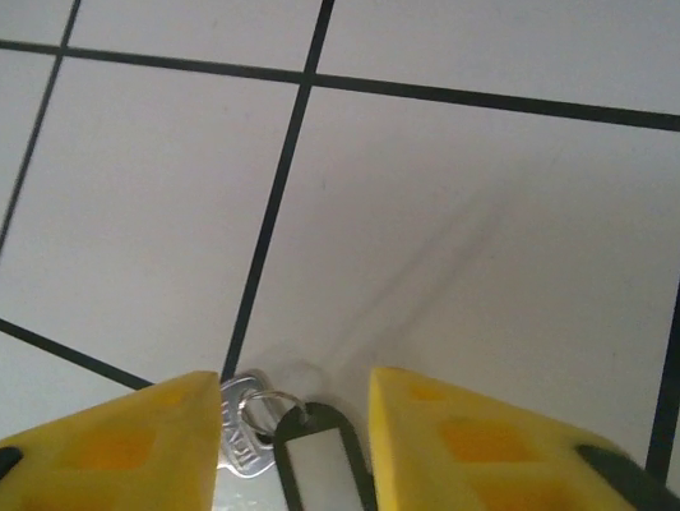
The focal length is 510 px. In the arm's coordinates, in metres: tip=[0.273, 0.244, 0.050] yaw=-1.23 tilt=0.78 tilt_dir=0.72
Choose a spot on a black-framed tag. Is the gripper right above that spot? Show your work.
Black-framed tag: pixel (323, 474)
Going straight down, the gripper lands at: (348, 379)
Gap right in the image ≈ -0.007 m
Gap up in the image ≈ -0.023 m
Image right, in the arm's axes = (cos(yaw), sin(yaw)) = (cos(-1.23), sin(-1.23)) = (0.334, -0.942)
Image up, in the arm's axes = (-sin(yaw), cos(yaw)) = (0.942, 0.334)
Move = gap right × image right + gap up × image up = -0.007 × (0.334, -0.942) + (-0.023) × (0.942, 0.334) = (-0.024, -0.001) m
Goal = tip + move = (0.273, 0.244) + (-0.024, -0.001) = (0.249, 0.243) m
Distance to move = √((-0.024)² + (-0.001)²) = 0.024 m
Lined up (within 0.02 m)? 0.024 ≥ 0.02, so no
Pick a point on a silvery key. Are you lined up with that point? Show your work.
Silvery key: pixel (244, 446)
Going straight down, the gripper lands at: (348, 379)
Gap right in the image ≈ -0.029 m
Gap up in the image ≈ -0.017 m
Image right, in the arm's axes = (cos(yaw), sin(yaw)) = (cos(-1.23), sin(-1.23)) = (0.334, -0.942)
Image up, in the arm's axes = (-sin(yaw), cos(yaw)) = (0.942, 0.334)
Move = gap right × image right + gap up × image up = -0.029 × (0.334, -0.942) + (-0.017) × (0.942, 0.334) = (-0.026, 0.022) m
Goal = tip + move = (0.273, 0.244) + (-0.026, 0.022) = (0.247, 0.266) m
Distance to move = √((-0.026)² + 0.022²) = 0.034 m
Lined up (within 0.02 m)? 0.034 ≥ 0.02, so no
